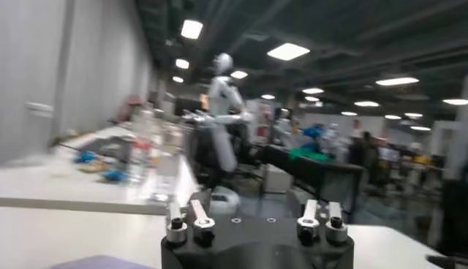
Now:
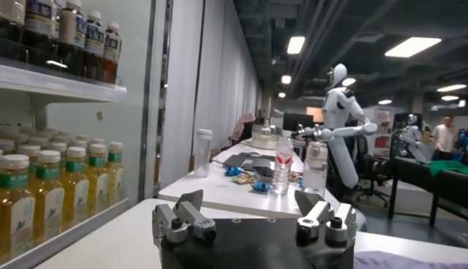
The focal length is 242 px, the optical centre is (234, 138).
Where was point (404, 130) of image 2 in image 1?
[278, 122]
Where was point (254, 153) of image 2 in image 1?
[127, 136]
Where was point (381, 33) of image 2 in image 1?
[266, 35]
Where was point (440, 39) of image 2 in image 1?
[309, 50]
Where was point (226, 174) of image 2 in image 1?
[75, 161]
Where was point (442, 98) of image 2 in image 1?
[305, 98]
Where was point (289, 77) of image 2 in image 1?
[185, 62]
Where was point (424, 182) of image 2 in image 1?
[285, 165]
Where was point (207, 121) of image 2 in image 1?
[80, 97]
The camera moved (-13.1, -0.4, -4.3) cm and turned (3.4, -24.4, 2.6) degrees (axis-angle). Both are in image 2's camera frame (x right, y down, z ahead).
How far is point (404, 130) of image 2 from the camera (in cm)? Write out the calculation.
Same point in image 1: (278, 122)
Lens distortion: small
With the camera's turn undone = (278, 122) rotated by (-3.4, 24.4, -2.6) degrees = (401, 130)
Shift in x = 401 − 404 = -3 px, too small to triangulate
Depth by eye ≈ 553.6 cm
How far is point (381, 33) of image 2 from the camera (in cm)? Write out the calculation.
Same point in image 1: (266, 35)
Lens distortion: small
With the camera's turn undone = (266, 35) rotated by (-3.4, 24.4, -2.6) degrees = (377, 33)
Shift in x = 377 − 381 = -4 px, too small to triangulate
Depth by eye ≈ 568.5 cm
